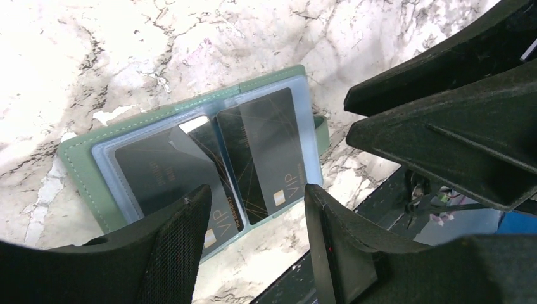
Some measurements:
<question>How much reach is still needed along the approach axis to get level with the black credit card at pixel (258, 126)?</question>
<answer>About 4.6 cm.</answer>
